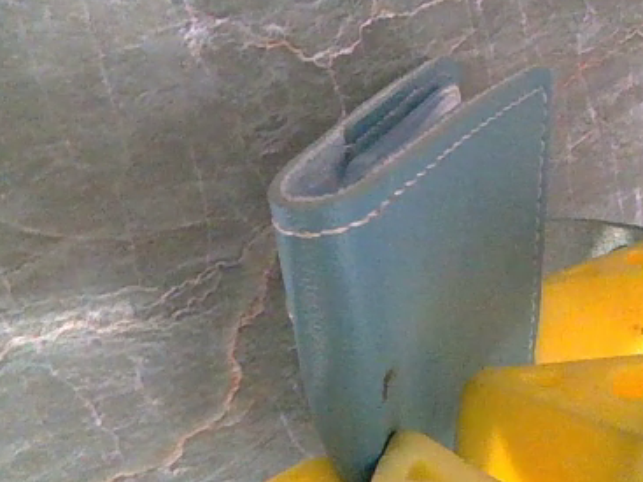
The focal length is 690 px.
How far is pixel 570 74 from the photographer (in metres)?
0.166

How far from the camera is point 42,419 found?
13.0cm

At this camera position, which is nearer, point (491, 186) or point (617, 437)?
point (617, 437)

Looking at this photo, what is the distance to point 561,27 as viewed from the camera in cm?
16.0

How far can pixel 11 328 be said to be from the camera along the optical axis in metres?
0.121

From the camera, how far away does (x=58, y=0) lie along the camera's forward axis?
0.107 meters

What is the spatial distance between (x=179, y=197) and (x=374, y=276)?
0.197 feet

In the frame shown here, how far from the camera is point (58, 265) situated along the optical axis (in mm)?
121

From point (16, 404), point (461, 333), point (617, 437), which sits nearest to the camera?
point (617, 437)

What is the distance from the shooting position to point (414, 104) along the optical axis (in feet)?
0.458

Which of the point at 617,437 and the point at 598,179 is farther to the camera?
the point at 598,179

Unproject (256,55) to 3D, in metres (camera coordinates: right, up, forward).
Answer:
(-0.012, 0.034, 0.126)

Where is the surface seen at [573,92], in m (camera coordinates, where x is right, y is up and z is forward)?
(0.063, 0.037, 0.169)

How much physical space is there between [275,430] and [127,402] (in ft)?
0.120

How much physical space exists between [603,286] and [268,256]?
67 mm

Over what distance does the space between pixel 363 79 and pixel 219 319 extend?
0.057 metres

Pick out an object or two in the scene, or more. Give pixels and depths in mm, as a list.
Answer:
- card holder (414, 258): 87 mm

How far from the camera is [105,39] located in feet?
0.369
